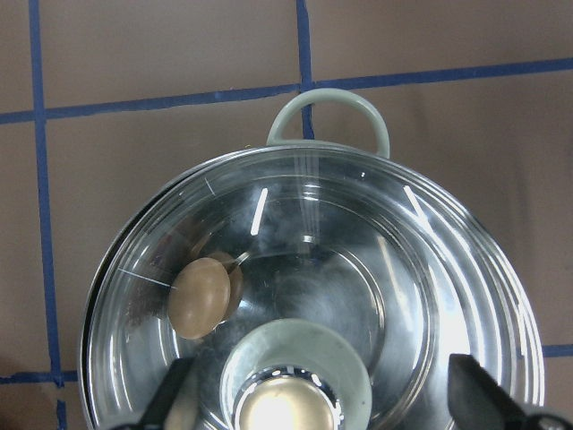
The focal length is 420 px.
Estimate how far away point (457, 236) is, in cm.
22.3
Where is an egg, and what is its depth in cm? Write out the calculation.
Pixel: (200, 295)
Edge pixels: (187, 338), (211, 258)
Apparent size = √((211 - 187)² + (338 - 258)²) = 84 px
Actual size ≈ 5.7 cm
Distance from the camera = focal length × actual size / apparent size = 420 × 5.7 / 84 = 28.5 cm
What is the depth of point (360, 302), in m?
0.316
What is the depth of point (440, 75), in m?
0.354
